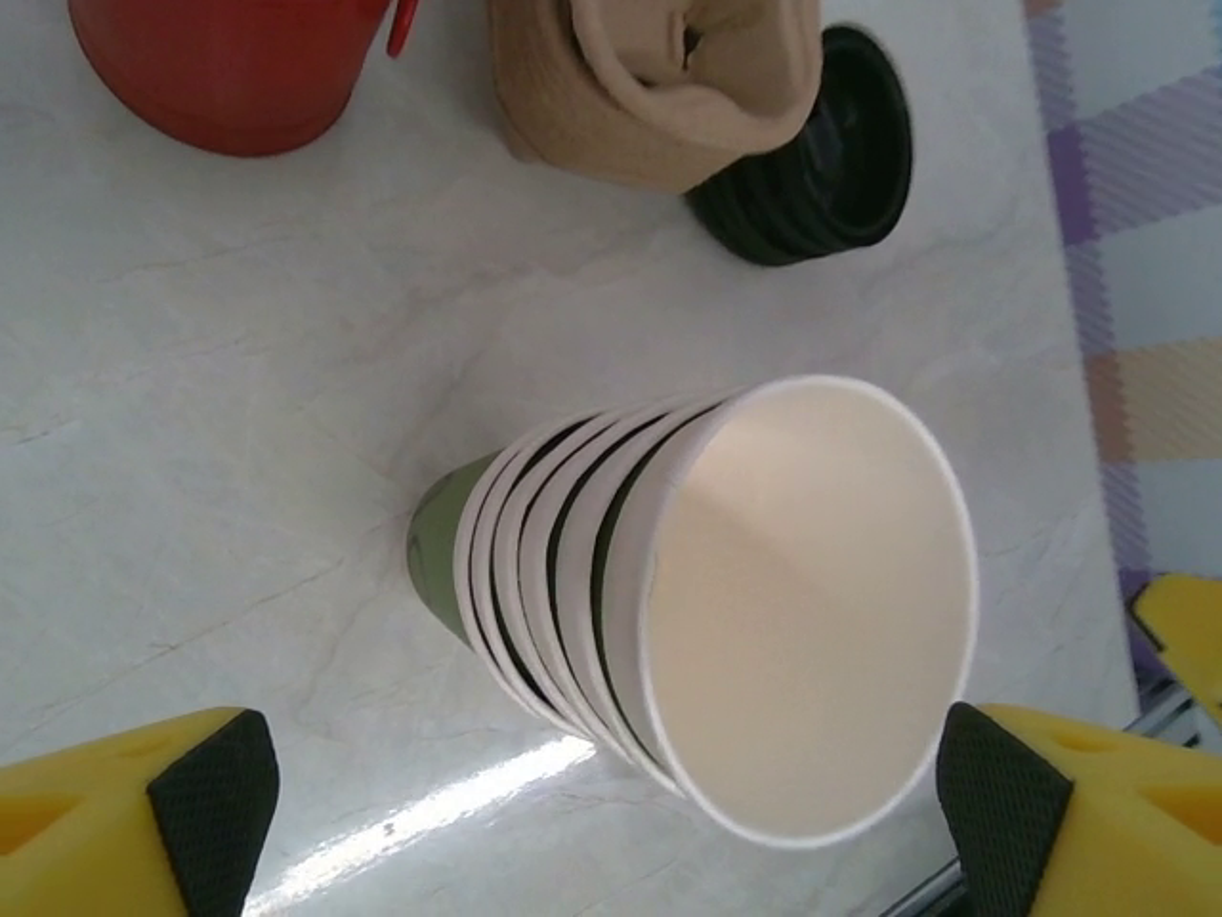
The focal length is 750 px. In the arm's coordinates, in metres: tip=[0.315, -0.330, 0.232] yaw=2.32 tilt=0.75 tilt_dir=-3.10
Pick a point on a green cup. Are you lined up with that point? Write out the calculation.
Green cup: pixel (426, 535)
Going straight down, the gripper lands at: (307, 604)
Gap right in the picture ~ 0.030 m
Gap up in the picture ~ 0.024 m
Picture right, in the arm's axes = (cos(yaw), sin(yaw)) = (cos(2.32), sin(2.32)) = (-0.681, 0.732)
Picture up, in the arm's axes = (-sin(yaw), cos(yaw)) = (-0.732, -0.681)
Move = gap right * picture right + gap up * picture up = 0.030 * (-0.681, 0.732) + 0.024 * (-0.732, -0.681) = (-0.038, 0.006) m
Goal = tip + move = (0.315, -0.330) + (-0.038, 0.006) = (0.277, -0.324) m
Distance to move = sqrt((-0.038)**2 + 0.006**2) = 0.038 m
Lined up (within 0.02 m)? 0.038 >= 0.02, so no
